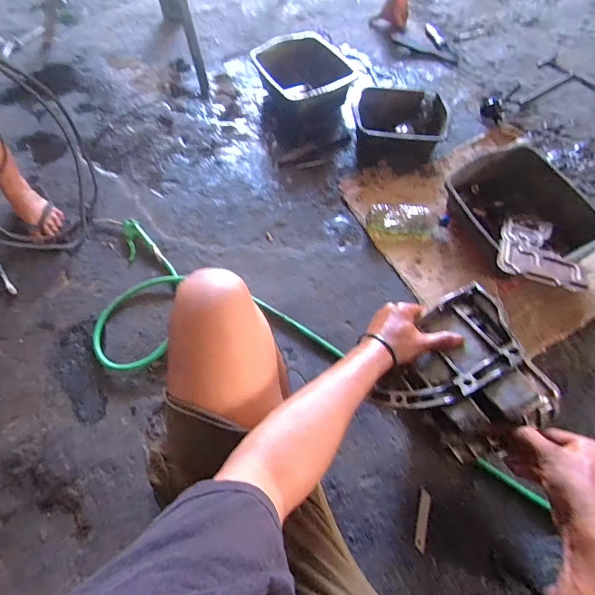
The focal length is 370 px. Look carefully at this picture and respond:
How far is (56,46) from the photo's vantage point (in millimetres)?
1436

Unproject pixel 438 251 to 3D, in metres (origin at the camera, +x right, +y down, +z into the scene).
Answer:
(0.381, -0.132, 1.031)

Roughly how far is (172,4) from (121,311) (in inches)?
50.63

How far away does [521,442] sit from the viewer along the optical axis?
49.3 cm

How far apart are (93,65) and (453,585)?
1970mm

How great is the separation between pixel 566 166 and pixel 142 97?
1.479 metres

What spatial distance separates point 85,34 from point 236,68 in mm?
735

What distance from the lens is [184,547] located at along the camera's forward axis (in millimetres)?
226

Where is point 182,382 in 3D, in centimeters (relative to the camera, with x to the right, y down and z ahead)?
(-13.6, 9.7, 43.6)

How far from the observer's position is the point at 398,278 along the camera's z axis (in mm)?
1000

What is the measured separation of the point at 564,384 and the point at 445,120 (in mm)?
792

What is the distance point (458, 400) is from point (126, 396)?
27.79 inches

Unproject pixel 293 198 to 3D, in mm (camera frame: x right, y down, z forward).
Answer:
(-16, -303, 1095)

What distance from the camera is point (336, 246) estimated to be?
1048 mm

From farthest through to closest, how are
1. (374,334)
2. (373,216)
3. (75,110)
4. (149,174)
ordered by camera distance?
(75,110)
(149,174)
(373,216)
(374,334)

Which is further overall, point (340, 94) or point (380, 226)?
point (340, 94)

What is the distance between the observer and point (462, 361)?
0.543 meters

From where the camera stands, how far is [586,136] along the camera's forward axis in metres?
1.198

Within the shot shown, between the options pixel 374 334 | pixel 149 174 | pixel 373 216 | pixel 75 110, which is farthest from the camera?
pixel 75 110

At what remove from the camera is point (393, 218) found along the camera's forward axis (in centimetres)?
103.9

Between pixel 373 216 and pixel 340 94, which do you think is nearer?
pixel 373 216

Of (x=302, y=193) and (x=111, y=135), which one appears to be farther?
(x=111, y=135)

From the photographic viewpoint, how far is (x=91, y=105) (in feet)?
4.220
